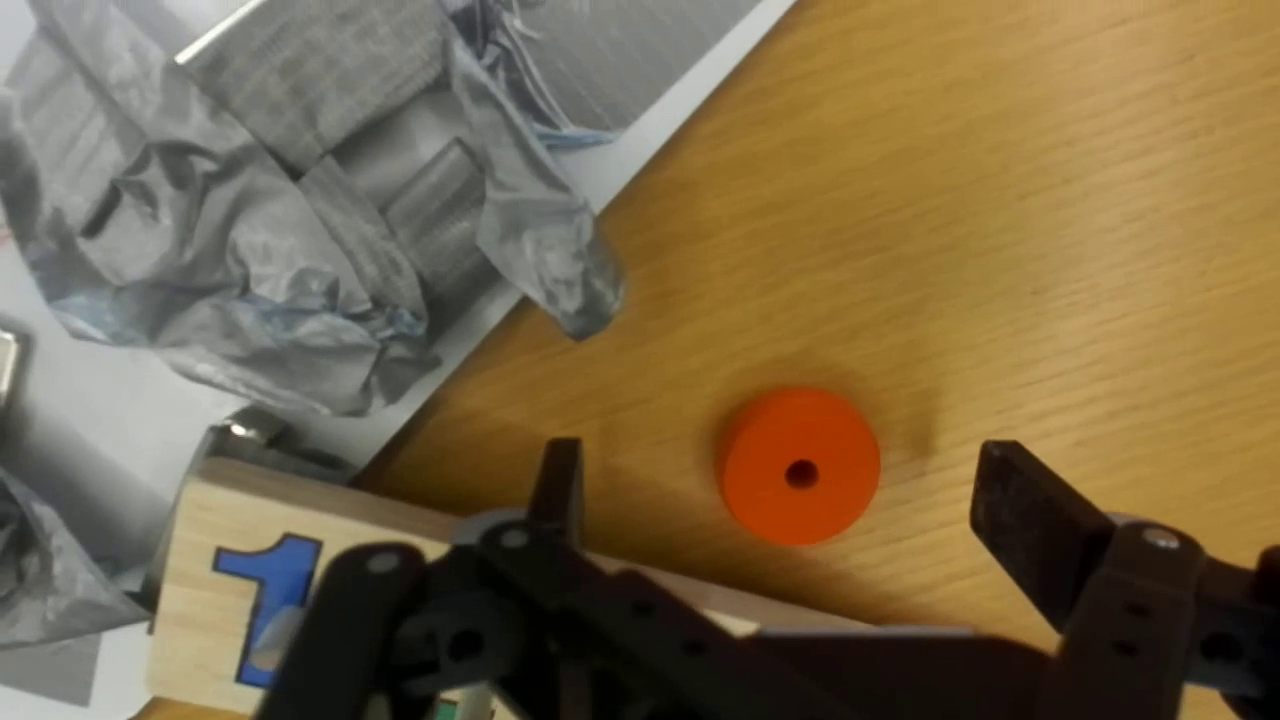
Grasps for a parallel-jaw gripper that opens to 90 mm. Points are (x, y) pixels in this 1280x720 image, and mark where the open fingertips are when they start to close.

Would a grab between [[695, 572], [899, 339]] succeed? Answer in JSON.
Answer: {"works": false, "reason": "blocked"}

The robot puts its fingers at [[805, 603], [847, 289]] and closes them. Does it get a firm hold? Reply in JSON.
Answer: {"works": false, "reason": "blocked"}

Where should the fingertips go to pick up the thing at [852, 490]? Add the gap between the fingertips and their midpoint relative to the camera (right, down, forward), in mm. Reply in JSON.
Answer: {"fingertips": [[679, 509], [909, 402]], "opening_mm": 59, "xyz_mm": [35, 21, 172]}

